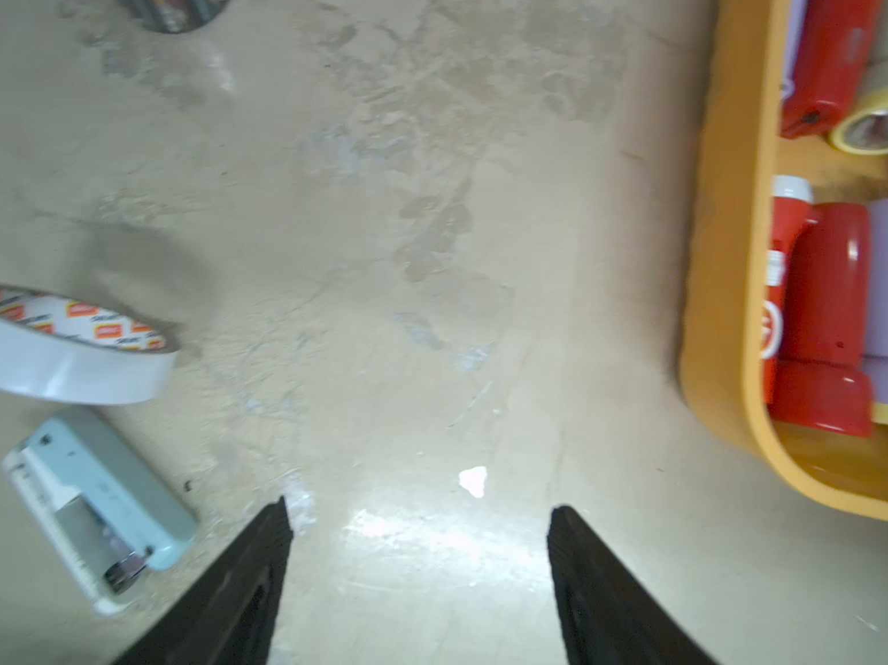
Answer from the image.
In this picture, the white tape roll is left of the gripper or right? Answer: Left.
find the forward offset of the white tape roll from the fingertips along the approach axis Answer: 7.4 centimetres.
